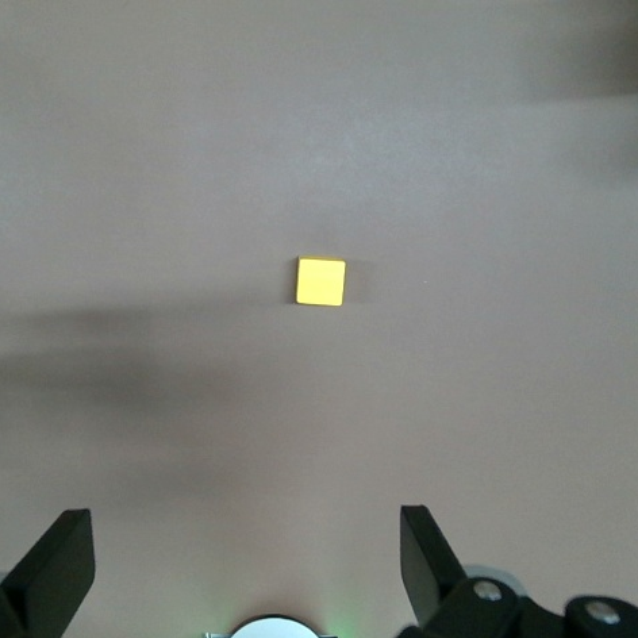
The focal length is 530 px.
Operator: The yellow block sideways from the fingers: how far, in centimeters?
Robot: Something like 5.6 centimeters right.
Operator: how far forward along the tool axis is the yellow block relative to the finger tips
(Unit: centimeters)
Robot: That'd be 41.8 centimeters.
